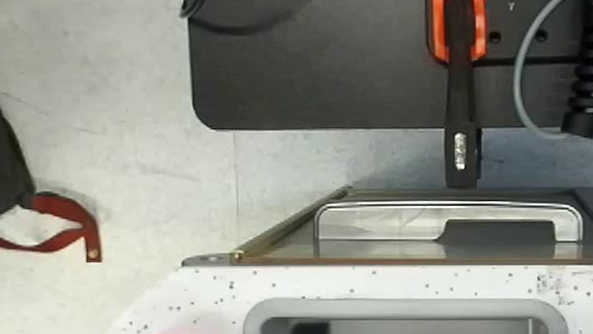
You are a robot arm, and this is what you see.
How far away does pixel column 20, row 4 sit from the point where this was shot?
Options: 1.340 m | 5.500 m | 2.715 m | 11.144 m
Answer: 1.340 m
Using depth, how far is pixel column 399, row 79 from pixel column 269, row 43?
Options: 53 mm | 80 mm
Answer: 80 mm
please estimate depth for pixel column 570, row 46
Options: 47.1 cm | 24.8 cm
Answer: 47.1 cm
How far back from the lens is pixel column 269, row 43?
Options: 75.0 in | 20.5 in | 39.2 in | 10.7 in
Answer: 20.5 in
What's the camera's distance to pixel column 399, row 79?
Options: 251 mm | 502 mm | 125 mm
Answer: 502 mm
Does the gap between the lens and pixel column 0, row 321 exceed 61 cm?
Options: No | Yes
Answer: Yes
